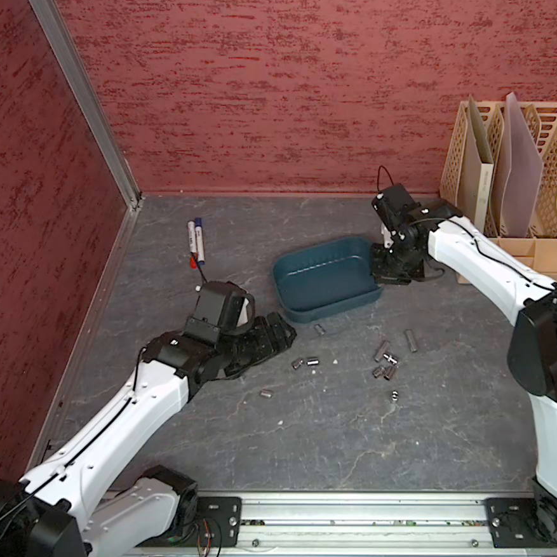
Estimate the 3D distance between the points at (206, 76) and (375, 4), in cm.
38.5
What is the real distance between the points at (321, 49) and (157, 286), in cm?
63.4
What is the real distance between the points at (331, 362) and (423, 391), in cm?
19.1
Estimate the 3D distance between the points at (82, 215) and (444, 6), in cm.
88.1
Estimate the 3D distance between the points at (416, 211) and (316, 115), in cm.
48.4
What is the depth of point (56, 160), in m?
0.93
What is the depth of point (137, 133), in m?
1.12
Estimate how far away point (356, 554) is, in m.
0.73
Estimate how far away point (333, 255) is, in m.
1.08
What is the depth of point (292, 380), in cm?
91.2
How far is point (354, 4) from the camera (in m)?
0.87
